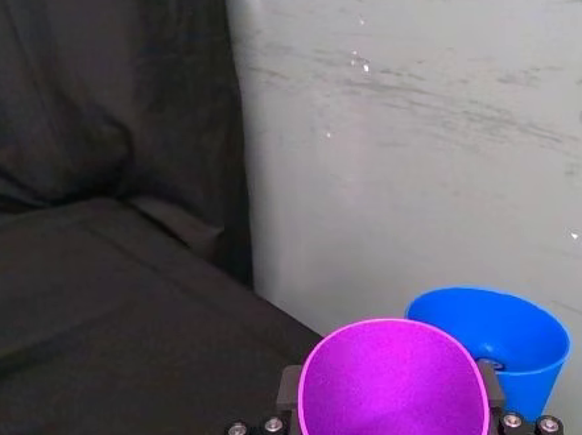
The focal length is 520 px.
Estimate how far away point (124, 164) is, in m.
0.73
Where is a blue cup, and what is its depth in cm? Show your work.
Position in the image: (502, 327)
Endpoints: (448, 288), (553, 384)
Size in the image = sqrt((553 - 448)^2 + (384 - 288)^2) = 142 px
Physical size: about 7.2 cm
Depth = focal length * physical size / size in the image = 520 * 7.2 / 142 = 26.4 cm
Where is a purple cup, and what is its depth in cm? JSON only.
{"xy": [387, 380], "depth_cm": 16.4}
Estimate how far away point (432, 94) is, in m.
0.63
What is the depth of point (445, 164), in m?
0.65
